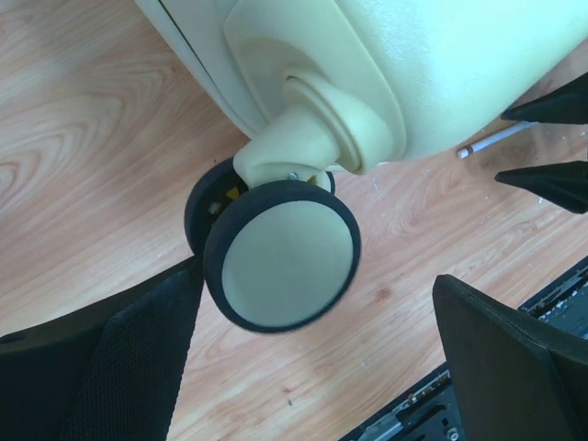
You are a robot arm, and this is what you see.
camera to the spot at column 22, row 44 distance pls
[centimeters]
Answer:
I'd estimate 27.6 cm.
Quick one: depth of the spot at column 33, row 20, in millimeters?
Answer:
The camera is 274 mm from the spot at column 33, row 20.
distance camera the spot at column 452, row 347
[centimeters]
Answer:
About 12.5 cm from the camera.
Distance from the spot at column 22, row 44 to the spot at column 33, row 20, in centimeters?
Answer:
Estimated: 1.7 cm.
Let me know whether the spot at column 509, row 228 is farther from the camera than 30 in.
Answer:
no
